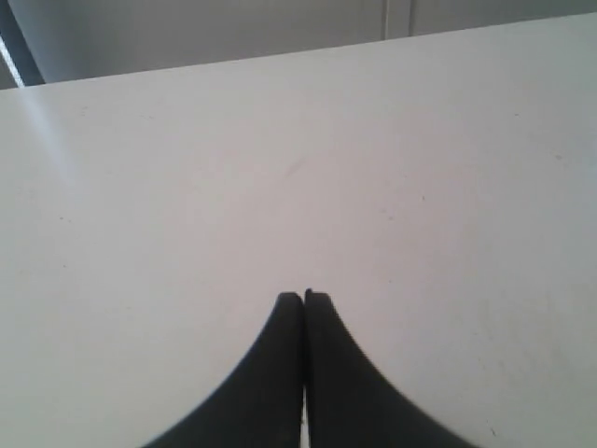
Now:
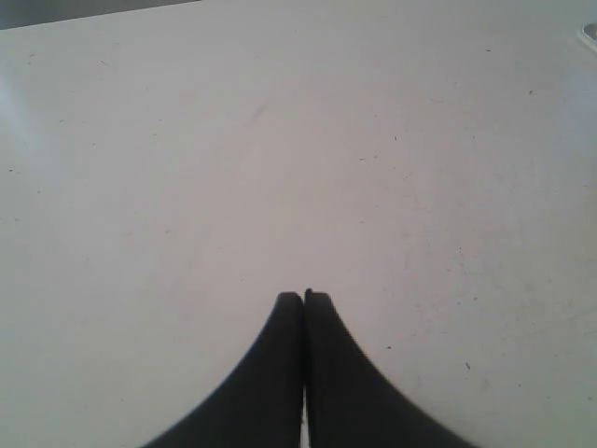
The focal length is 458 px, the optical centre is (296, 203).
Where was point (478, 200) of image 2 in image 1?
[505, 264]
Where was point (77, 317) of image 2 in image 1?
[119, 368]
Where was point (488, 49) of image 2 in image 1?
[513, 111]
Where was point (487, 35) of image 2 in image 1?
[512, 97]
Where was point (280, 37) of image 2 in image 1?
[311, 94]
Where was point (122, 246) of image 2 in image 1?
[162, 298]
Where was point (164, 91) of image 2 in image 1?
[202, 144]
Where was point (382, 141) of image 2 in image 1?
[410, 200]
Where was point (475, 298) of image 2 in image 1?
[502, 366]
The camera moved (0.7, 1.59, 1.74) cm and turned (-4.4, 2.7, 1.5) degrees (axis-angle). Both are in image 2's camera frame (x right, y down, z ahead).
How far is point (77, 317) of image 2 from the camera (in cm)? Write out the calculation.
Match in image 1: (119, 368)
Lens distortion: small
Corrected for the turn = (119, 368) rotated by (4.4, -2.7, -1.5) degrees = (102, 337)
Parallax in x = 102 - 77 = 25 px
Pixels from centre = 102 - 296 = -194 px
Depth = (focal length * move right - pixels from centre * move ahead) / parallax = (458 * 0.7 - (-194) * 1.74) / 25 = (320.6 - (-337.56)) / 25 = 658.16 / 25 = 26.3 cm
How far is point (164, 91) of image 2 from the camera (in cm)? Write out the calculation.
Match in image 1: (202, 144)
Lens distortion: small
Corrected for the turn = (202, 144) rotated by (4.4, -2.7, -1.5) degrees = (176, 110)
Parallax in y = 110 - 91 = 19 px
Pixels from centre = 110 - 203 = -93 px
Depth = (focal length * move down - pixels from centre * move ahead) / parallax = (458 * 1.59 - (-93) * 1.74) / 19 = (728.22 - (-161.82)) / 19 = 890.04 / 19 = 46.8 cm
